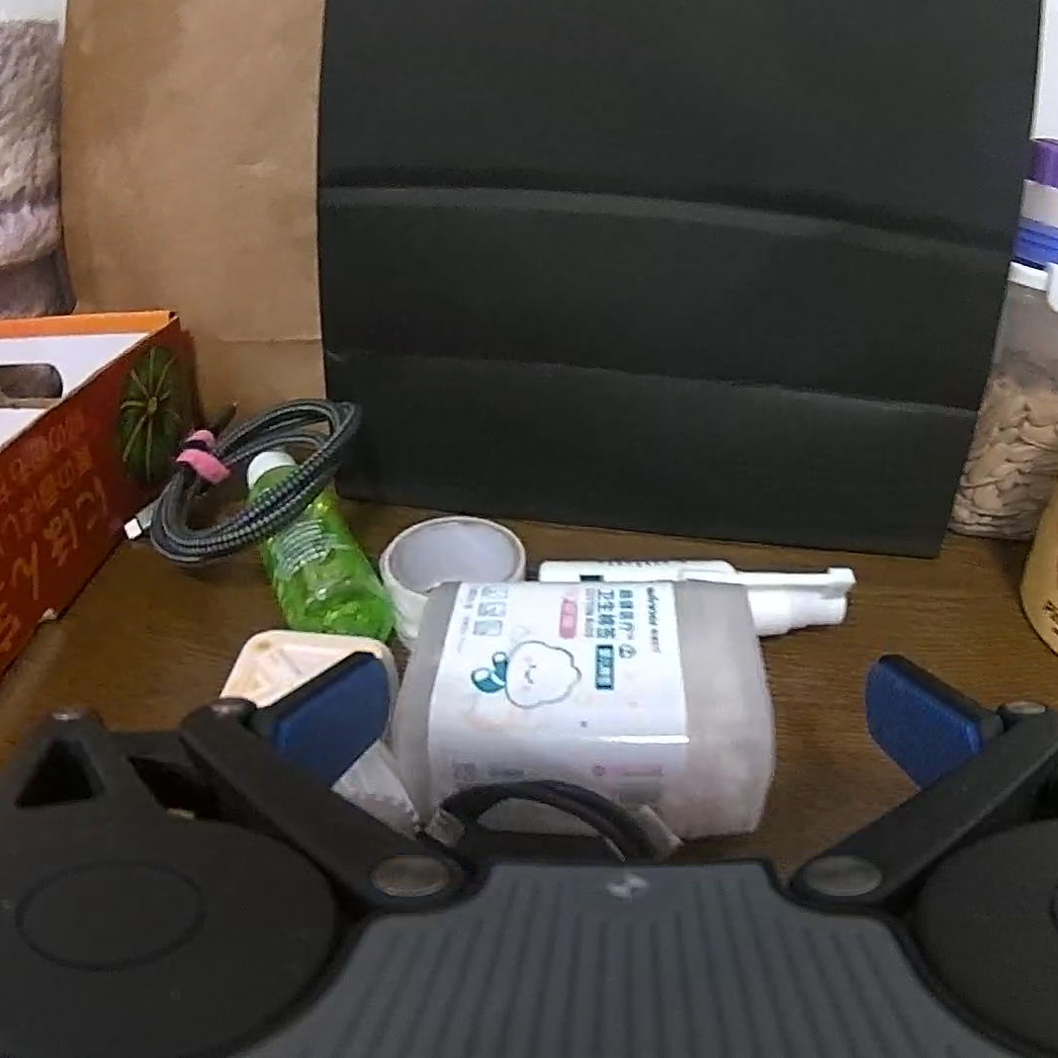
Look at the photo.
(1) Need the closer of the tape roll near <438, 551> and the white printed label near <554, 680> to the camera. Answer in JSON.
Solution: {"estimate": "white printed label"}
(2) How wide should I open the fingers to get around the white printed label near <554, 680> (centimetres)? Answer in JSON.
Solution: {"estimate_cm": 5.7}
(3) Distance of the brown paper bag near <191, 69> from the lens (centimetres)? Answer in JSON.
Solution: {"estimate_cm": 26.7}
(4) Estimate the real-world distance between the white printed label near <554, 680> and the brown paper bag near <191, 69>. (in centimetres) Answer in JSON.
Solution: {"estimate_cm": 33.0}
